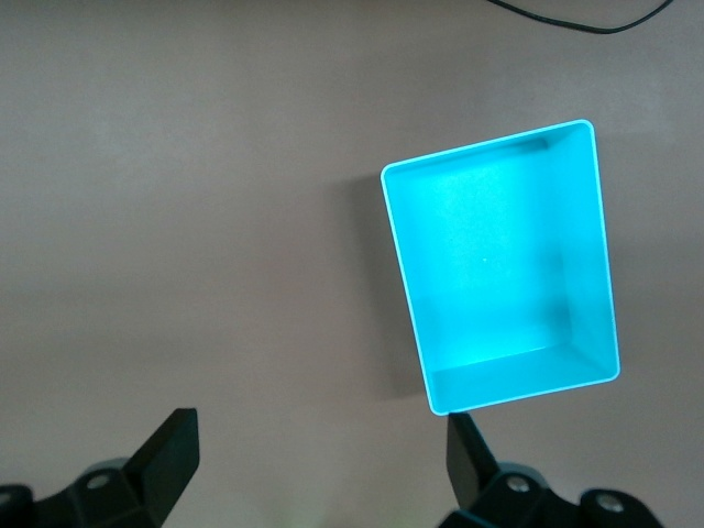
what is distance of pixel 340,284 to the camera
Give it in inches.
Depth: 24.0 in.
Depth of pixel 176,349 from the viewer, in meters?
It's about 0.634 m away.
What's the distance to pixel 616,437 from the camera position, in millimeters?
The camera is 649 mm from pixel 616,437.
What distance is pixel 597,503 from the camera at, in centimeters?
Maybe 9.6 cm.
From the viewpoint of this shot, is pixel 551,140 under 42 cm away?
no
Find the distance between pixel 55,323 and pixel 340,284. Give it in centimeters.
roughly 43.1 cm
